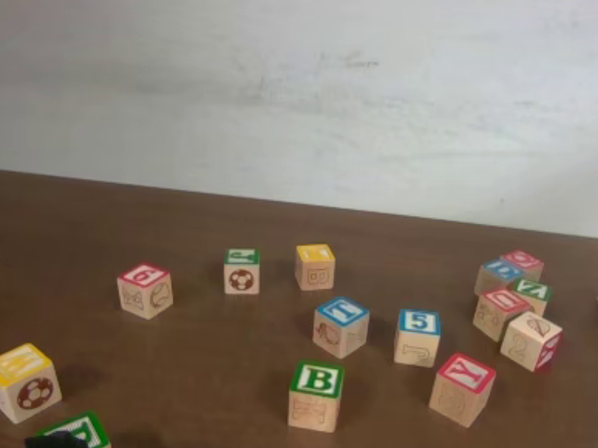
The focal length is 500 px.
The yellow-topped cube near (x=315, y=257) is roughly 35 mm across.
From the camera's viewpoint, the farther of the green-faced block near (x=320, y=376) and the yellow-topped cube near (x=315, y=257) is the yellow-topped cube.
